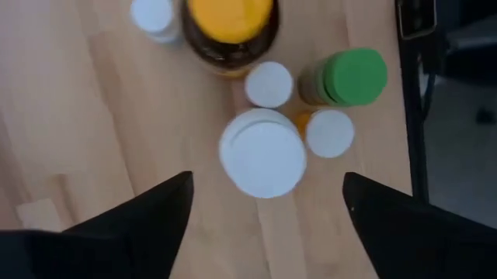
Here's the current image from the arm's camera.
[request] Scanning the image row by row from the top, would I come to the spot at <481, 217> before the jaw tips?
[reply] No.
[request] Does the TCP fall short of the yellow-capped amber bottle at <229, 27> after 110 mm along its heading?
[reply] No
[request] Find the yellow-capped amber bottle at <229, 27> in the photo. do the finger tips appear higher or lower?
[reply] The finger tips are lower in the photo.
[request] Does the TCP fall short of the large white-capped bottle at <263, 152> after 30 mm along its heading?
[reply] Yes
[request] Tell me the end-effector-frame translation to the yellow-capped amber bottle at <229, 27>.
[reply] It's 2.3 cm left, 6.9 cm up and 6.6 cm forward in the gripper's frame.
